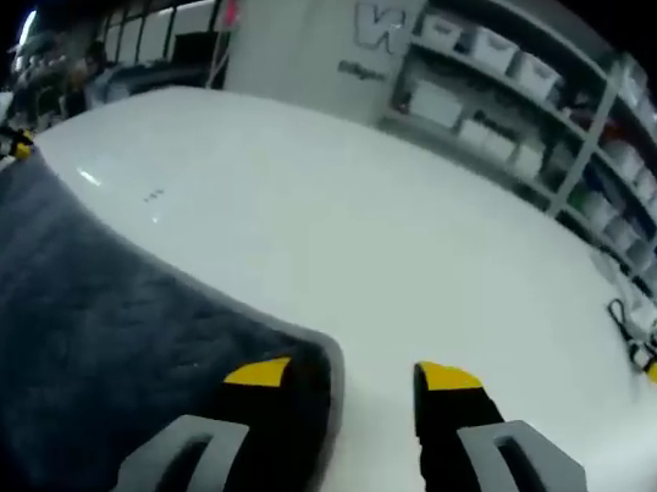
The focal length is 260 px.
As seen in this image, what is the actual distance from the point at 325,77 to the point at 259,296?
2455 mm

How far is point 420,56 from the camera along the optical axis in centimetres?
166.4

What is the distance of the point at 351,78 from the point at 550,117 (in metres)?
1.895

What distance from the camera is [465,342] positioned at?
0.583 ft

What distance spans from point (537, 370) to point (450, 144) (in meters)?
2.238

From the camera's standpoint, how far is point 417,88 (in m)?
1.556

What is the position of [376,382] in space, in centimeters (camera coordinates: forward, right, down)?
(14.2, 2.8, 8.4)

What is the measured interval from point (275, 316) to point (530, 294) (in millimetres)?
300

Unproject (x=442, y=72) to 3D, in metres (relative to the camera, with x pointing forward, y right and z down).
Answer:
(1.685, 0.940, -1.484)

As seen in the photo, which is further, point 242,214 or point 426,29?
point 426,29

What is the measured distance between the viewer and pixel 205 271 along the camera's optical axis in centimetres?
17.6

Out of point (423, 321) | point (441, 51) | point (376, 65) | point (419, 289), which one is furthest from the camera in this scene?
point (376, 65)

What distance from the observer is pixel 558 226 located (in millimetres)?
559

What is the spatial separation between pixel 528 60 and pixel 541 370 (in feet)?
6.004

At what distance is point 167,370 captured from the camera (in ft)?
0.364

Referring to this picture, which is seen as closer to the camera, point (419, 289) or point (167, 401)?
point (167, 401)

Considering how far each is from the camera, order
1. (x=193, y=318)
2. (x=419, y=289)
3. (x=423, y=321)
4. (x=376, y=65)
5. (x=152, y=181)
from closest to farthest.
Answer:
(x=193, y=318)
(x=423, y=321)
(x=419, y=289)
(x=152, y=181)
(x=376, y=65)

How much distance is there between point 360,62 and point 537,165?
5.755 feet

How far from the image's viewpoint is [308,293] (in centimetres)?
18.5

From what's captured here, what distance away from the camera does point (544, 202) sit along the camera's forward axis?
183.1 centimetres

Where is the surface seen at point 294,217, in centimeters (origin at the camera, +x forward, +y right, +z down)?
(25.2, -3.3, -2.7)

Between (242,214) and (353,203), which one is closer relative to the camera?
(242,214)

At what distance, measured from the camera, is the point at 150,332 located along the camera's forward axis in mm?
125
